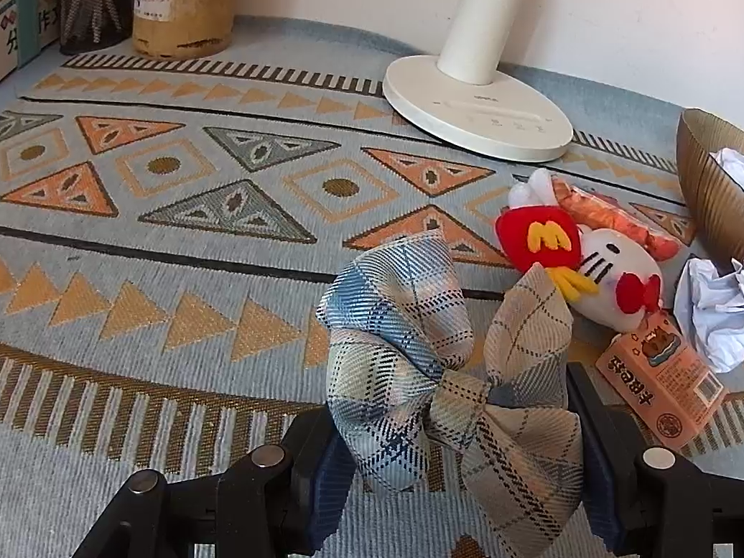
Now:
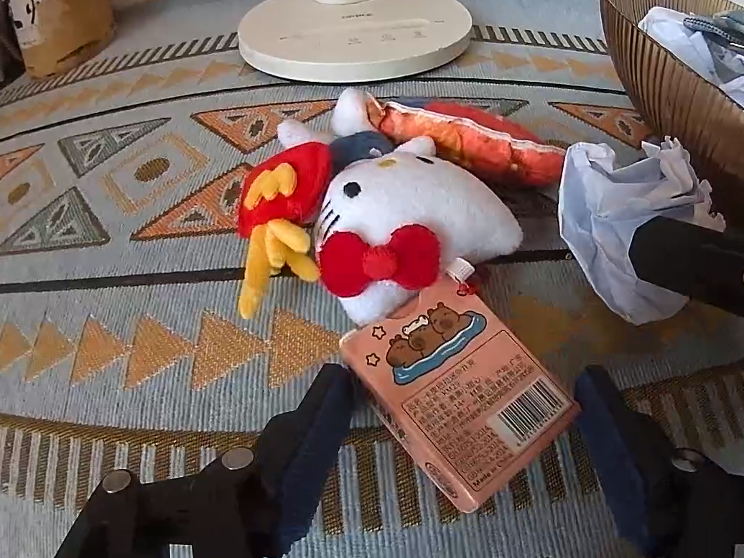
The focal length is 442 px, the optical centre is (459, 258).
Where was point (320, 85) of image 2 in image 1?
[470, 153]
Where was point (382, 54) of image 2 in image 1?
[516, 139]
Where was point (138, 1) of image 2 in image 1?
[254, 15]
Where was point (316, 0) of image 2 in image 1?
[445, 72]
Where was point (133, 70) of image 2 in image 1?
[271, 83]
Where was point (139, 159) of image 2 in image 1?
[321, 173]
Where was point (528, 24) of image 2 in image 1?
[597, 132]
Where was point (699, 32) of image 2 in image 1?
out of view
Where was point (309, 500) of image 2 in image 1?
on the gripper
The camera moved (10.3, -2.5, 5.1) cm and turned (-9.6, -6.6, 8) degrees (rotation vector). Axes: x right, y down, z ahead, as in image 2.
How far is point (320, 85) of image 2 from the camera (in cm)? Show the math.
In image 1: (470, 153)
Lens distortion: too large to triangulate
Estimated depth: about 22.4 cm
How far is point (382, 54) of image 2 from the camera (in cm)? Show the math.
In image 1: (516, 139)
Lens distortion: too large to triangulate
Estimated depth: about 22.0 cm
